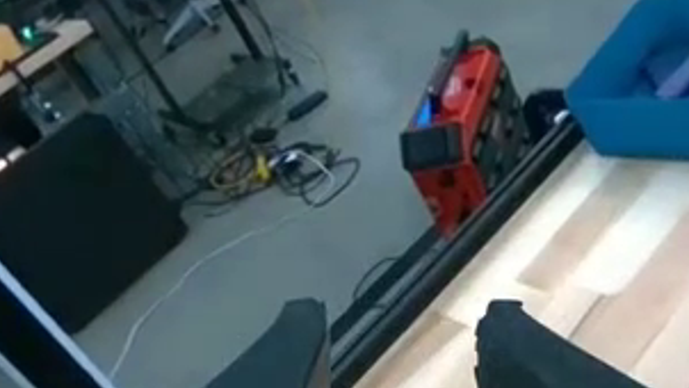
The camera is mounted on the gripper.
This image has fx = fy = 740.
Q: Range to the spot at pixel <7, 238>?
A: 2.51 meters
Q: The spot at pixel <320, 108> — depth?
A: 3.30 meters
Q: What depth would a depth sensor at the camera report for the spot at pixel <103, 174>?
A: 2.72 meters
